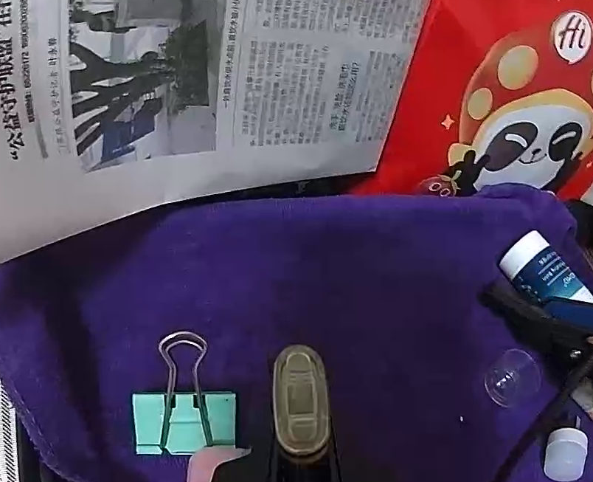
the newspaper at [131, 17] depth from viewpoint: 14.4 cm
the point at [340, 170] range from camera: 23.2 cm
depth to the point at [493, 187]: 27.4 cm
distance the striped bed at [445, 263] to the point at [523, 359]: not in view
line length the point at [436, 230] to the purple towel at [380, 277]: 4.6 cm
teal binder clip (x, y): [183, 420]
